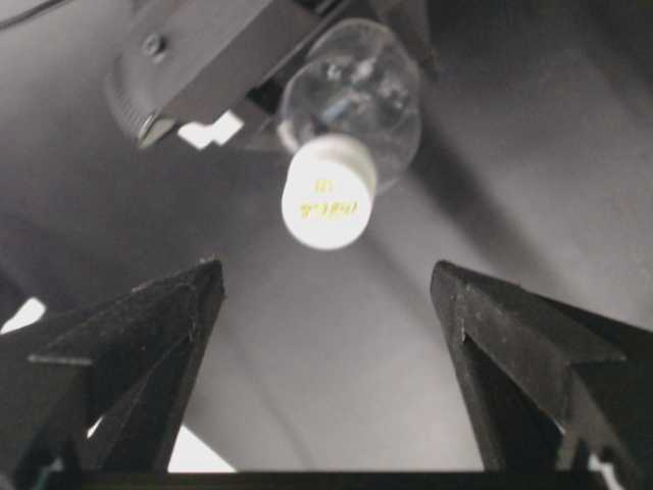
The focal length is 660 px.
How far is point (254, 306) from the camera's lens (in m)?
0.476

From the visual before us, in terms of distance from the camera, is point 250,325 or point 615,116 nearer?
point 615,116

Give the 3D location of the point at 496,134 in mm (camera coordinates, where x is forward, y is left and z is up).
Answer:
(396, -104, 72)

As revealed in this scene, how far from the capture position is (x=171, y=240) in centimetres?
46.0

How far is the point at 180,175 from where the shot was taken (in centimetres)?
43.6

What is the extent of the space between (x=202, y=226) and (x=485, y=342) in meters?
0.343

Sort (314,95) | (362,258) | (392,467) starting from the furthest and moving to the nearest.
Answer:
(392,467) > (362,258) > (314,95)

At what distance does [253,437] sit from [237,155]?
238mm

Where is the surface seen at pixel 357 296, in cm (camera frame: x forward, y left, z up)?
(46.0, -2.4, -2.9)

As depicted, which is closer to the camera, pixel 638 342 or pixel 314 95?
pixel 638 342

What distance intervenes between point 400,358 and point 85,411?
40.0cm

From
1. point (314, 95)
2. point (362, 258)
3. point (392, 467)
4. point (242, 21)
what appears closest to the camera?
point (242, 21)

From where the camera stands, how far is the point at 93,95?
41.8 centimetres

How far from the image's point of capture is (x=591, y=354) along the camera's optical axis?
91mm

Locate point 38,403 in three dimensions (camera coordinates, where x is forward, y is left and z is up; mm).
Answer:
(81, 35, -18)

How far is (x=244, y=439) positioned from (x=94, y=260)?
187 mm

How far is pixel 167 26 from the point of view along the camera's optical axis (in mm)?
206

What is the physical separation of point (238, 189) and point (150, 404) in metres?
0.319

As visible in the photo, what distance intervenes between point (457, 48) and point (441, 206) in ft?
0.320

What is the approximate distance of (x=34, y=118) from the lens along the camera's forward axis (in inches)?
16.95

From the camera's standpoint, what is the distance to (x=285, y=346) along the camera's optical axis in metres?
0.488

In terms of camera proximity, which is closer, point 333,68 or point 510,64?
point 333,68

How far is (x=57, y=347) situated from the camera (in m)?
0.095
